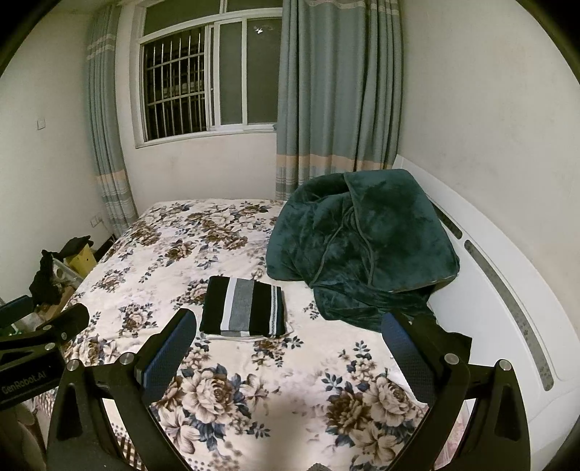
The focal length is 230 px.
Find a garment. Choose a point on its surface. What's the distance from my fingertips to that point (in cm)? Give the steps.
Where the fingertips would meet: at (289, 309), depth ≈ 12.9 cm
Garment: at (238, 306), depth ≈ 83.5 cm
Ahead = object depth - fingertip depth = 83.5 - 12.9 = 70.6 cm
Right of the fingertips ≈ -18.6 cm
Down from the fingertips ≈ 19.4 cm
Distance = √(ahead² + right² + down²) = √(70.6² + (-18.6)² + 19.4²) = 75.5 cm
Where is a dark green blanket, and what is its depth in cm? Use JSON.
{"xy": [365, 237], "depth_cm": 96.2}
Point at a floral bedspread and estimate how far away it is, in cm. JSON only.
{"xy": [323, 393], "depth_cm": 62.8}
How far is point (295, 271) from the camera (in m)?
1.02
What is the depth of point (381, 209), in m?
0.96
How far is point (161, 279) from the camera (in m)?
1.00
